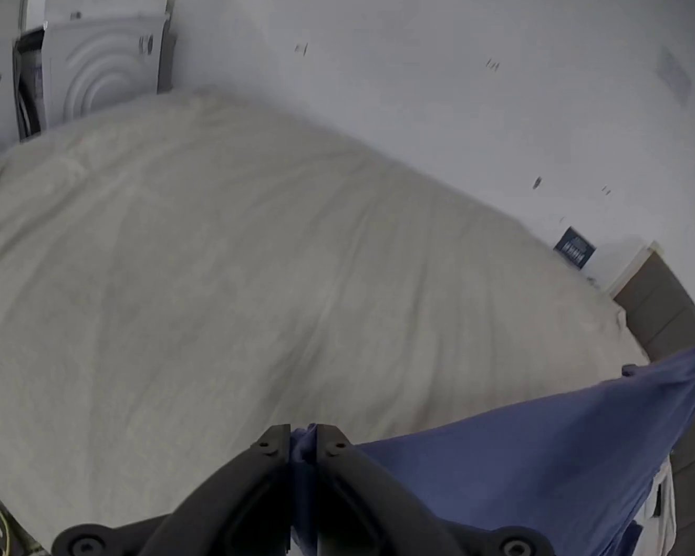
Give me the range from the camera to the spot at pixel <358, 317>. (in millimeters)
Roughly 373 mm.
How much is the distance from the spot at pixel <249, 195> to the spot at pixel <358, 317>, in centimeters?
Just about 28.9 cm.
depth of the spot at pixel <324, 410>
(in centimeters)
Around 27.3 cm.
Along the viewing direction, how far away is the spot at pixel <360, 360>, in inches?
That's 13.0 in.
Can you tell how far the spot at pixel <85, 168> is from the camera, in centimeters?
39.6 cm.
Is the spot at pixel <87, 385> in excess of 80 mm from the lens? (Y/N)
Y.
